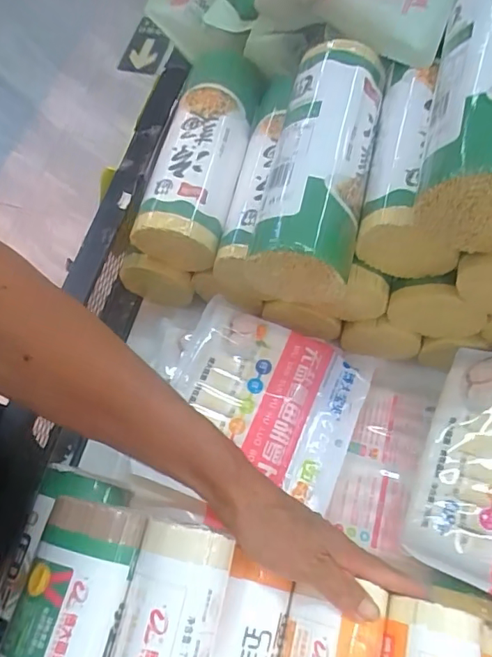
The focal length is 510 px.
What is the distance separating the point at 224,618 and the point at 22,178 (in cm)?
150.8

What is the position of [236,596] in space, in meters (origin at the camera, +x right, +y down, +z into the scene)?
(-0.006, 0.175, 0.334)

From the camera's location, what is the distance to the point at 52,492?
372 mm

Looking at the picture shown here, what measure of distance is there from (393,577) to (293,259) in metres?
0.239

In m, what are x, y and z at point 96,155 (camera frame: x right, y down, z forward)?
(-0.437, -0.504, 1.498)

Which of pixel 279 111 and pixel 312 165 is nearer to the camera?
pixel 312 165

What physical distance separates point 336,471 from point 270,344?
0.458 feet

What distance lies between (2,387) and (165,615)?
0.164 meters

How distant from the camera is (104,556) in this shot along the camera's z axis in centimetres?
29.8

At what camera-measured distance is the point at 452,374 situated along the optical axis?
0.499 metres

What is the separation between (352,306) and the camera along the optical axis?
1.618 feet

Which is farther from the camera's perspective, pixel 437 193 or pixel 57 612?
pixel 437 193

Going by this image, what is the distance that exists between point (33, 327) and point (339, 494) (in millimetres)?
343

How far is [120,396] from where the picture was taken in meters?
0.316

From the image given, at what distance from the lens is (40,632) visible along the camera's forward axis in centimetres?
27.9

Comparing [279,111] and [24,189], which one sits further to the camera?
[24,189]

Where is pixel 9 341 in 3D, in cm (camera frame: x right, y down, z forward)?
(-13.5, 0.7, 29.4)

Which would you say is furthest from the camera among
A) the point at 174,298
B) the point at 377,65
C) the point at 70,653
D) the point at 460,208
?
the point at 174,298

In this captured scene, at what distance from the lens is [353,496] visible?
502 mm

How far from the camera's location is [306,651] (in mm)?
327

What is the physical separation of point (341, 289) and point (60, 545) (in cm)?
27.6

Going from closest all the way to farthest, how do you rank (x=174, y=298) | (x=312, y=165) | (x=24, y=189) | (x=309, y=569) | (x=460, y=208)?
1. (x=309, y=569)
2. (x=460, y=208)
3. (x=312, y=165)
4. (x=174, y=298)
5. (x=24, y=189)

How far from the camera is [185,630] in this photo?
28.8 centimetres
